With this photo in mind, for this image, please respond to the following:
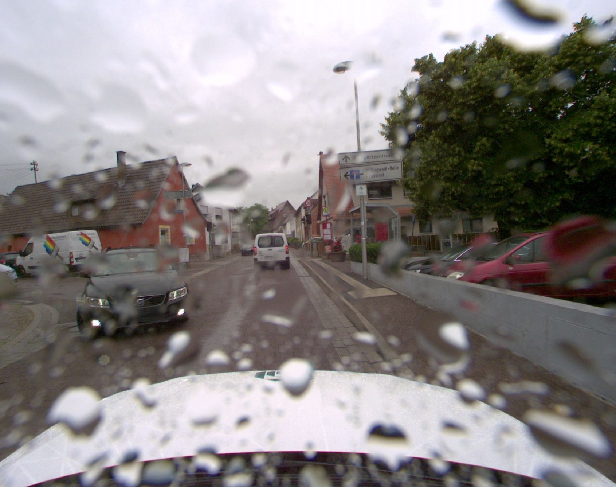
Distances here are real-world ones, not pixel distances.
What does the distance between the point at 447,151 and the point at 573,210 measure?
5339mm

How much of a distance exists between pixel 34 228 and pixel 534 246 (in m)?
31.0

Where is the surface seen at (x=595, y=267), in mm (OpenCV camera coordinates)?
(5541, 453, 7393)

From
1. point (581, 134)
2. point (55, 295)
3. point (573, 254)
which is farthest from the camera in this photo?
point (581, 134)

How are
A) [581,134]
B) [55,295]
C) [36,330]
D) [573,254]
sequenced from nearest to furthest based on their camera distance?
[36,330] → [573,254] → [55,295] → [581,134]

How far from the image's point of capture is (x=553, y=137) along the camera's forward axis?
39.7 feet

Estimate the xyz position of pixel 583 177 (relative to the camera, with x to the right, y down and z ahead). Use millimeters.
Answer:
(10620, -2531, 14664)

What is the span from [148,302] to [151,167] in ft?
76.7

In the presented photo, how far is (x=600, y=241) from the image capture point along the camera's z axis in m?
8.70

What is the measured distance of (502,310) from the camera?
4.27 metres

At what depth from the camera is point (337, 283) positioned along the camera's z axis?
997cm

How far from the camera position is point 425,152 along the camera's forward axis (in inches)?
538

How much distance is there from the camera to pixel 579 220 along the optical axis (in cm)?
1351

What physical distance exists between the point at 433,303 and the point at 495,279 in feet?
8.59

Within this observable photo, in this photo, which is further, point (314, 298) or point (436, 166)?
point (436, 166)

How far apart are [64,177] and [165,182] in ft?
39.8

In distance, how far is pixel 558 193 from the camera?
13.1 metres

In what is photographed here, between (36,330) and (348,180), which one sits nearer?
(36,330)

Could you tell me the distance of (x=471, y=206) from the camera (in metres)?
14.0

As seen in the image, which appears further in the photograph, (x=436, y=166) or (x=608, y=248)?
(x=436, y=166)

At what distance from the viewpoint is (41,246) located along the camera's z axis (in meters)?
18.7

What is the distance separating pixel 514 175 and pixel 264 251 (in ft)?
34.0

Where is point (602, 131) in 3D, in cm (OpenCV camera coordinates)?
(909, -346, 1177)
